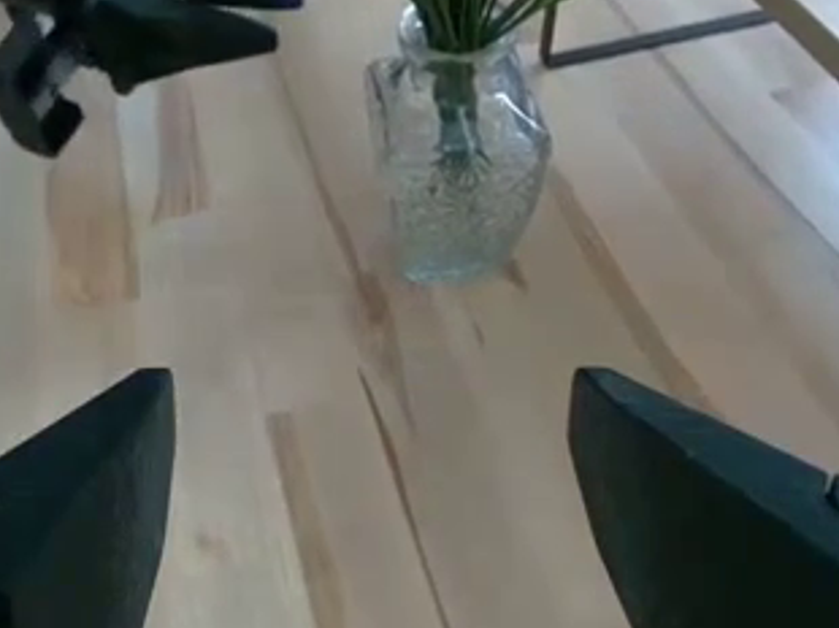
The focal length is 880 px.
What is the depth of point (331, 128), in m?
0.487
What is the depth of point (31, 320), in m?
0.415
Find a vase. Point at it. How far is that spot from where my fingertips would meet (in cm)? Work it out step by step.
Where the fingertips would meet: at (391, 414), depth: about 10.9 cm
Vase: at (456, 117), depth: about 34.0 cm
Ahead = object depth - fingertip depth = 34.0 - 10.9 = 23.1 cm
Right of the fingertips: about 4.7 cm
Down from the fingertips: about -7.5 cm
Straight-line distance = sqrt(ahead^2 + right^2 + down^2) = sqrt(23.1^2 + 4.7^2 + (-7.5)^2) = 24.7 cm
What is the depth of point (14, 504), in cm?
6.9
